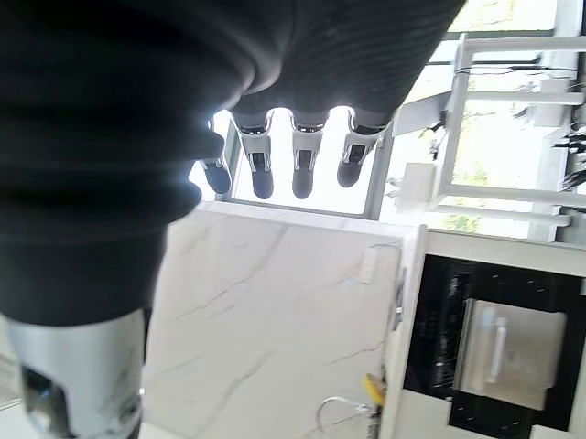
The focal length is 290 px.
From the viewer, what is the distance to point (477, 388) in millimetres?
863

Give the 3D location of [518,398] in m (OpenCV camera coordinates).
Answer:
(0.703, 0.483, 0.834)

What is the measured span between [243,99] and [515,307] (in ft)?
3.570

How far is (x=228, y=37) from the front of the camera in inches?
1.94

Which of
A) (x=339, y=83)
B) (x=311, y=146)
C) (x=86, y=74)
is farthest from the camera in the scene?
(x=311, y=146)

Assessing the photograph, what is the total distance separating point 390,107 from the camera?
88mm

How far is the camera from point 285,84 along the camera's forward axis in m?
0.074

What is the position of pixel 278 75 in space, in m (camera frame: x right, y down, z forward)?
(0.000, -0.038, 0.069)

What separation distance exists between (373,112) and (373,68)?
0.074 ft

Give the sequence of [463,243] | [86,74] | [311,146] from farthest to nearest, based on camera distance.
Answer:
[463,243], [311,146], [86,74]

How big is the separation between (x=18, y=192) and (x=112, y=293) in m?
0.023

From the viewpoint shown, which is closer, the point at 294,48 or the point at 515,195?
the point at 294,48

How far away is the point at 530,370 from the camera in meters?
0.832

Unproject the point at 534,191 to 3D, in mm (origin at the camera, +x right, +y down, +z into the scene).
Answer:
(1006, -163, 1130)

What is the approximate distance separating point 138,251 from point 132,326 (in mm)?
16

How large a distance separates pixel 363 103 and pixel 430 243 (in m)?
1.220

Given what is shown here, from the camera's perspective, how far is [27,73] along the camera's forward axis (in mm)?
40

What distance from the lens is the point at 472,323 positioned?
0.883 m

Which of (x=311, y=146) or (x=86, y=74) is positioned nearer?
(x=86, y=74)

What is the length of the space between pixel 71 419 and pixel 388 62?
10.1cm

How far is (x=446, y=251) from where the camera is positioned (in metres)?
1.131

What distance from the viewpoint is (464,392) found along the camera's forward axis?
0.895 m

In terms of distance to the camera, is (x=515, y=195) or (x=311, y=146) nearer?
(x=311, y=146)
